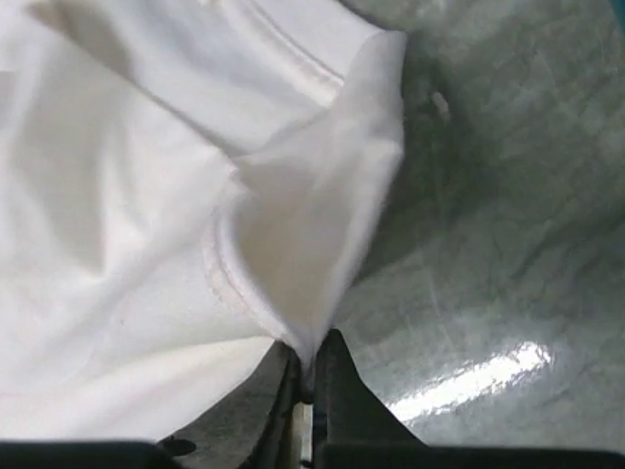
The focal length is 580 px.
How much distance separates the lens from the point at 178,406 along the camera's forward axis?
0.233m

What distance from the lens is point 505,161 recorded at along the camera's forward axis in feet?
0.570

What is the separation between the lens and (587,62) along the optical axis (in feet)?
0.523

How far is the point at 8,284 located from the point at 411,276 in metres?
0.195

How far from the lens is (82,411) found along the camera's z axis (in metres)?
0.262

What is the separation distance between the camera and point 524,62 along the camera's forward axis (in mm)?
167

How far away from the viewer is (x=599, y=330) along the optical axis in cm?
16.9

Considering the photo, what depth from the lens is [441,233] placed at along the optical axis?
18.6 cm

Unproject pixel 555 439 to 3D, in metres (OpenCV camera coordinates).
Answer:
(0.080, 0.067, 0.181)

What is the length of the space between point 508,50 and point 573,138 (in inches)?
1.24

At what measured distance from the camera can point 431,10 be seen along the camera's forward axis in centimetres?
17.6

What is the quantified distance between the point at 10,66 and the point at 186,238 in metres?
0.116

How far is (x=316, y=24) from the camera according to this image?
0.193 m

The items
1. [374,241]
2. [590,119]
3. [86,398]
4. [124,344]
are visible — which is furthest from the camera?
[86,398]

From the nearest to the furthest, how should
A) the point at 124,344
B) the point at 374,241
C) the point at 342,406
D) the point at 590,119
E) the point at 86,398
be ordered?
the point at 342,406 < the point at 590,119 < the point at 374,241 < the point at 124,344 < the point at 86,398

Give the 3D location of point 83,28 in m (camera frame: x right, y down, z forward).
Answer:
(-0.091, -0.082, 0.237)

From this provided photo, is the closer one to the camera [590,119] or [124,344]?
[590,119]

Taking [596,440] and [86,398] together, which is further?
[86,398]

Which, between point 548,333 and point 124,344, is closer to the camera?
point 548,333

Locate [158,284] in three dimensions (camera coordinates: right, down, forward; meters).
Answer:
(-0.059, 0.019, 0.221)

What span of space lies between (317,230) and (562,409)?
9.8 centimetres

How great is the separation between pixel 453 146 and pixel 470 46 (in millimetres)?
30

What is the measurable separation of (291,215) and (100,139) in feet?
0.329
